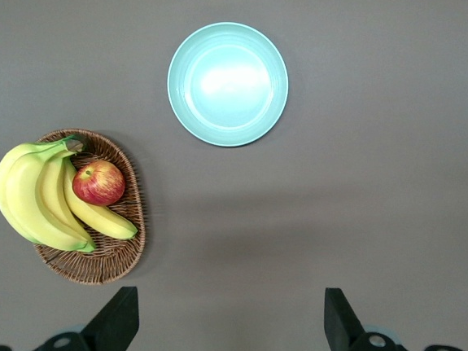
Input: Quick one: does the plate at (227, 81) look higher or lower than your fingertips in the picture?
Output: higher
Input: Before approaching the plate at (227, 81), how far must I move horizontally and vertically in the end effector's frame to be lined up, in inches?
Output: 1.3 to the left; 7.4 up
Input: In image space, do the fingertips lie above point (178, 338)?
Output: yes
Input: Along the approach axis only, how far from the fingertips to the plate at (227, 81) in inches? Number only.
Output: 15.2
